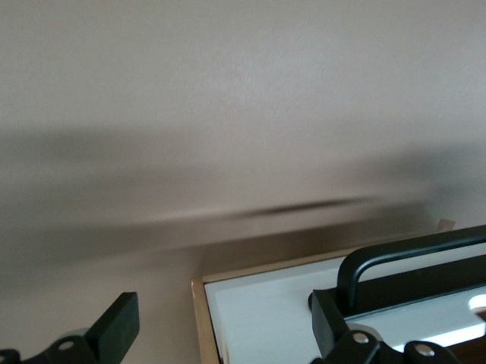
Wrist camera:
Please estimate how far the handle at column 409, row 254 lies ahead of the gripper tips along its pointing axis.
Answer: 2.1 cm ahead.
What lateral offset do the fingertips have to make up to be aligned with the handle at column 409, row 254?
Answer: Should be 11.3 cm to the right.
